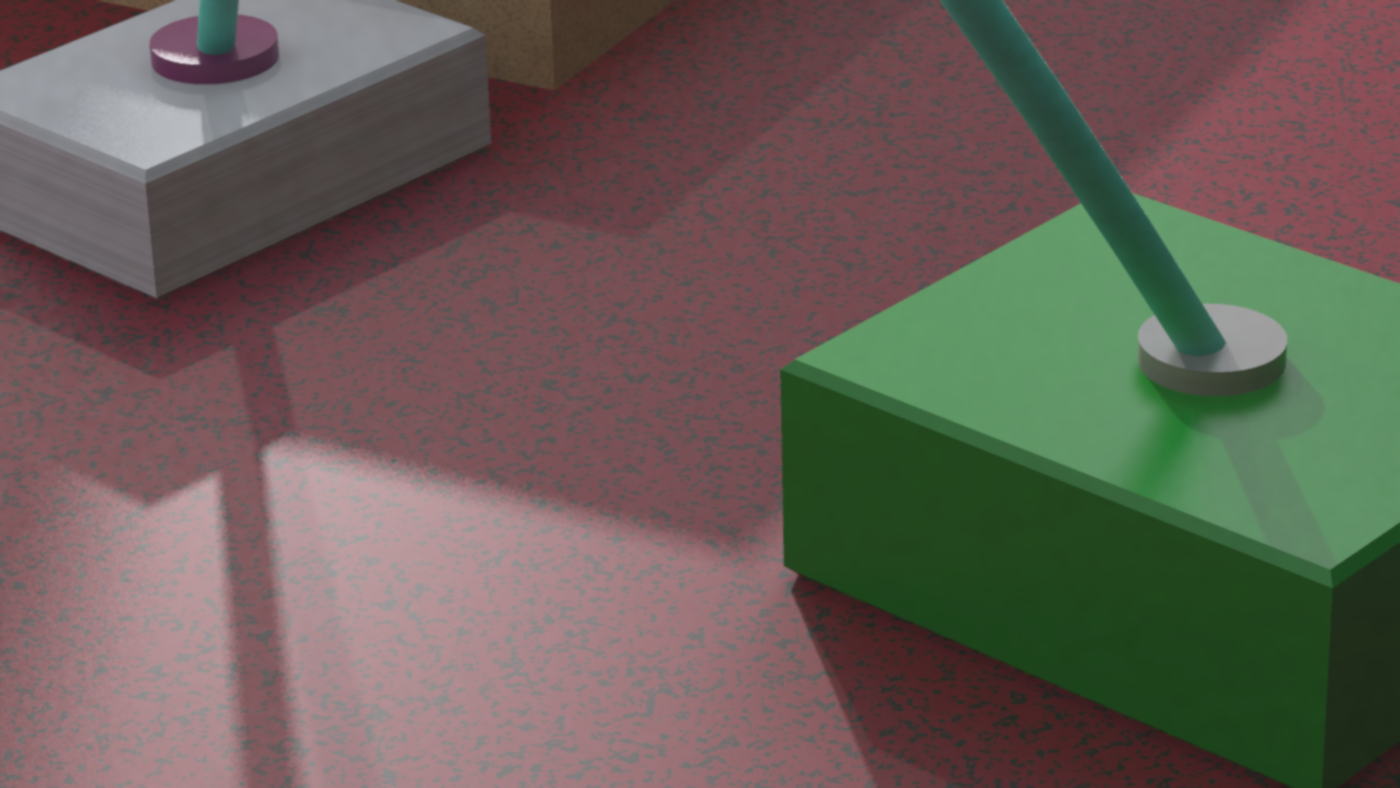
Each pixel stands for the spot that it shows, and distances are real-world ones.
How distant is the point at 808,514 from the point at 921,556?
0.091ft

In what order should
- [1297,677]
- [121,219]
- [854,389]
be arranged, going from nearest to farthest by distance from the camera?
[1297,677]
[854,389]
[121,219]

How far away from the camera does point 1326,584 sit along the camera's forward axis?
706 millimetres

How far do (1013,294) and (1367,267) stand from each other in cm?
14.1

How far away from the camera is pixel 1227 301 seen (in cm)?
79.6

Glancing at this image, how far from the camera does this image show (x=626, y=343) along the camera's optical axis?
889 millimetres

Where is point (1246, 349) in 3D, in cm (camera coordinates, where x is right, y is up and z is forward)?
(10.1, 0.8, 76.8)

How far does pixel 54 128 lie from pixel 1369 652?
0.341 metres

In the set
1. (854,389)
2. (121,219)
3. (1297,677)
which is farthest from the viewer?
(121,219)

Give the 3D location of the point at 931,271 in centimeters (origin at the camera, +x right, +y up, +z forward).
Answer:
(5.1, 2.7, 91.6)

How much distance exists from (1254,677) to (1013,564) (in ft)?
0.176

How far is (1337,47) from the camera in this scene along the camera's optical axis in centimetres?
101.8

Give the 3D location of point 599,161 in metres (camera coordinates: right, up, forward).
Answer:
(-0.023, 0.054, 0.971)

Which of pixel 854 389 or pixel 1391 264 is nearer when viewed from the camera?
pixel 854 389

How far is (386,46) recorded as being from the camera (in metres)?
0.954

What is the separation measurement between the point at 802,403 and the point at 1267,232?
188mm

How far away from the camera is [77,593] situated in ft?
2.632

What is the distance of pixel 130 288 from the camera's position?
36.15 inches

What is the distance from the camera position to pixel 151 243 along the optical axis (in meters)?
0.903

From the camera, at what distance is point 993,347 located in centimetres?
78.2

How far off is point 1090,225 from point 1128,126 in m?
0.158

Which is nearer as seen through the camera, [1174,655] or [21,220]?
[1174,655]

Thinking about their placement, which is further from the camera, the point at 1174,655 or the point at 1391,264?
the point at 1391,264
